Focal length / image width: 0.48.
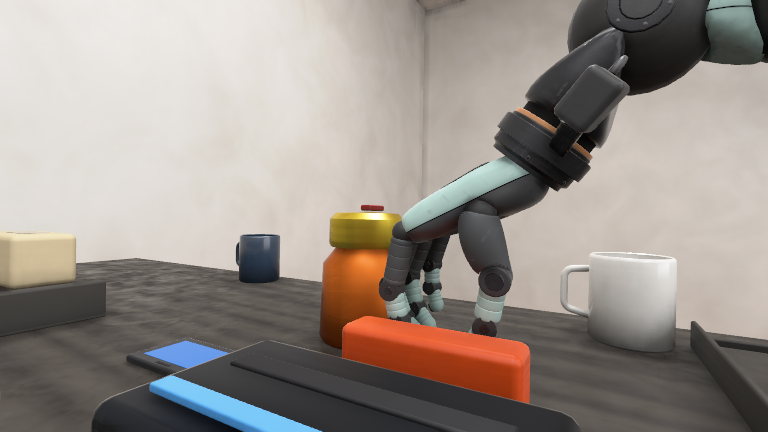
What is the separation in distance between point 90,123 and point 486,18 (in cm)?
302.5

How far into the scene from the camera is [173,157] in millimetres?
1446

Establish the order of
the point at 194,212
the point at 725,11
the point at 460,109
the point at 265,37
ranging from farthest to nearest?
the point at 460,109 → the point at 265,37 → the point at 194,212 → the point at 725,11

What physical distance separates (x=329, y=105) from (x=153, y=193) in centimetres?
118.4

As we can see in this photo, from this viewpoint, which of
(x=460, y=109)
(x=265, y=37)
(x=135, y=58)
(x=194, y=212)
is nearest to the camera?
(x=135, y=58)

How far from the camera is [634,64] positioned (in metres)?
0.210

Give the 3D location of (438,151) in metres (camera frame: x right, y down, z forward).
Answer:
(0.491, -0.581, 3.412)

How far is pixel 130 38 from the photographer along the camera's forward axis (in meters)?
1.306

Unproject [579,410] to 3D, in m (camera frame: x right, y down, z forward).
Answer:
(0.151, 0.150, 0.292)

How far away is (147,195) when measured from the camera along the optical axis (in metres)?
1.365

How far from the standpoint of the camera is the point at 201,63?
5.055 ft

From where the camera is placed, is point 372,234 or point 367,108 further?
point 367,108

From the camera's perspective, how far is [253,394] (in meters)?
0.163

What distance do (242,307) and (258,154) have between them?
4.420ft

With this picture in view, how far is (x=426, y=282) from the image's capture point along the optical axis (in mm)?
334

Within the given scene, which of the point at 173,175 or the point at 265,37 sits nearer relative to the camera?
the point at 173,175

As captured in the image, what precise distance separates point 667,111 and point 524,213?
1162 mm

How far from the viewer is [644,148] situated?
2.658m

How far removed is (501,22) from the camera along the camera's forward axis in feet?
10.319

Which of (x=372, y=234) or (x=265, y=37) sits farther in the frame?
(x=265, y=37)

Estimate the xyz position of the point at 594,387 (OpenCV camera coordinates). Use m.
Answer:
(0.185, 0.151, 0.332)

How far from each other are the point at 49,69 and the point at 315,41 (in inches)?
52.08

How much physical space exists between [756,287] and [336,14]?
311.7 cm
